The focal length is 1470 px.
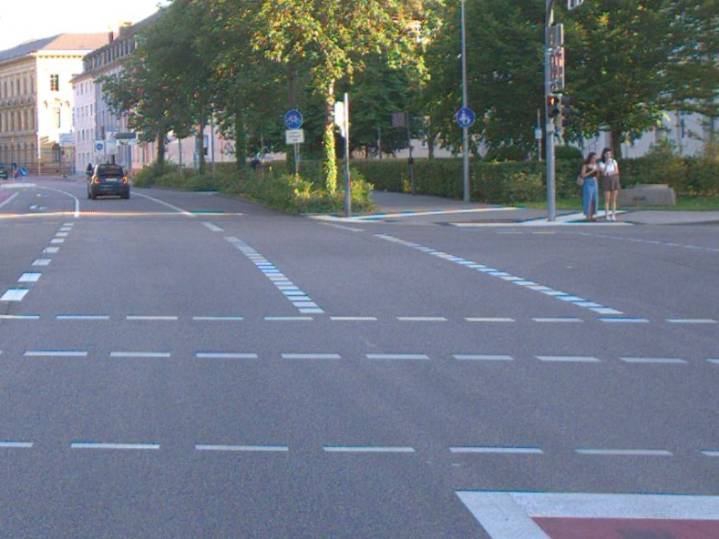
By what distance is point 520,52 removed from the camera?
46.6m

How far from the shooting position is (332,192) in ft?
145

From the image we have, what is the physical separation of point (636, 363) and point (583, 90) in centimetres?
3518

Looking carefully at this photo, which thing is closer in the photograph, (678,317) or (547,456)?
(547,456)

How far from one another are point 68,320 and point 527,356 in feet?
15.7

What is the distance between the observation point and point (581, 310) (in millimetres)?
16299

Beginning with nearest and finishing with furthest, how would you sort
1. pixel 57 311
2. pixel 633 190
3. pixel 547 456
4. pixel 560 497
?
pixel 560 497 < pixel 547 456 < pixel 57 311 < pixel 633 190

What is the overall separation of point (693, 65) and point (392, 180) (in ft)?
60.8

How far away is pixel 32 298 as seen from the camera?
1694 cm

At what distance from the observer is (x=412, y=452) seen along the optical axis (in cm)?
805

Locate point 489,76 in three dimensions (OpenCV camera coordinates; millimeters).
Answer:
(4251, -6026, 48708)

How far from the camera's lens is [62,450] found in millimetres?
7809

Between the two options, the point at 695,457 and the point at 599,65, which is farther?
the point at 599,65

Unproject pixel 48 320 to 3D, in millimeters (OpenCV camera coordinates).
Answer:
(-3069, 499, 14397)

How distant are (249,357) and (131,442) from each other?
12.7ft

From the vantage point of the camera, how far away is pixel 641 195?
4262cm

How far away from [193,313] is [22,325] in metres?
2.09

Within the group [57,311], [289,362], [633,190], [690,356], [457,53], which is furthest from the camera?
[457,53]

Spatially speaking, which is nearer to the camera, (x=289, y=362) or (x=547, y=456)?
(x=547, y=456)

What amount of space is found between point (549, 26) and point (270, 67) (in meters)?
10.5

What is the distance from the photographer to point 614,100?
46220 mm

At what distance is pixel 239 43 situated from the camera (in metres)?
45.5

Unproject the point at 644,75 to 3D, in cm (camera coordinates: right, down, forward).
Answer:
(843, -553, 4471)
